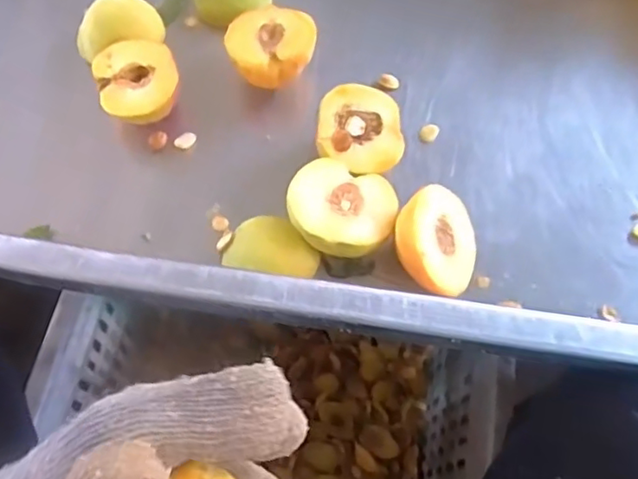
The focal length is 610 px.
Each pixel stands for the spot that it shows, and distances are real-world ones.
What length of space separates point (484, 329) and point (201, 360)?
1.492ft

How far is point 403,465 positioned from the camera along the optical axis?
66.3 centimetres

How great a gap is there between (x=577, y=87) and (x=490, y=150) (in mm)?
94

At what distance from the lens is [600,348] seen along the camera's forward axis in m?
0.32

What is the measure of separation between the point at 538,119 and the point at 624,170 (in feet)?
0.22

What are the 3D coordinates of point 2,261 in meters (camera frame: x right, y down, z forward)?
(-0.167, 0.011, 0.316)

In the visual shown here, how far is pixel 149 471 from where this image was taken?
0.430 feet

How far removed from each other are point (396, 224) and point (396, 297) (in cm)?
5.3

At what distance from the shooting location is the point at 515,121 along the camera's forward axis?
17.54 inches

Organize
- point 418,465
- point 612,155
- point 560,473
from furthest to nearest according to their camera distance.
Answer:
point 418,465 → point 612,155 → point 560,473

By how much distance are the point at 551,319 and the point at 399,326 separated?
0.260ft

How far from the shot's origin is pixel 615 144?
0.44m

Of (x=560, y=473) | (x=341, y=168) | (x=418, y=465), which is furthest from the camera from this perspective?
(x=418, y=465)

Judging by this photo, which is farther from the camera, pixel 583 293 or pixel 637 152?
pixel 637 152

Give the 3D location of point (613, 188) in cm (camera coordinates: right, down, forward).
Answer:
(19.8, -3.5, 42.1)

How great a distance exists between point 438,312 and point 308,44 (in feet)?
0.67

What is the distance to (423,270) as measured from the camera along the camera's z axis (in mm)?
348

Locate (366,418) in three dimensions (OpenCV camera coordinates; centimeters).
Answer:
(5.3, 19.9, 68.4)

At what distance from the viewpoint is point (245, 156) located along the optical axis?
1.366 feet

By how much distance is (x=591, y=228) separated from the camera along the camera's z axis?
408mm

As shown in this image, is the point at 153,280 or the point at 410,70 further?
the point at 410,70

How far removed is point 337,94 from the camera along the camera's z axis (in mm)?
397

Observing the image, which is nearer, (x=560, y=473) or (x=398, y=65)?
(x=560, y=473)
